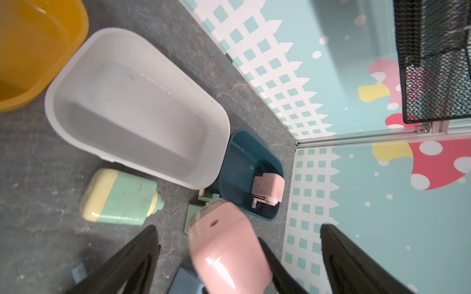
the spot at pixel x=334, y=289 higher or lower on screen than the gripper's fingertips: lower
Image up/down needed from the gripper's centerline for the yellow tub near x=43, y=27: up
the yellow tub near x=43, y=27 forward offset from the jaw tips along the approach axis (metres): 0.19
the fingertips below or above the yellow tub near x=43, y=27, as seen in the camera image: below
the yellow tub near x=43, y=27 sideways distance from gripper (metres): 0.25 to the left
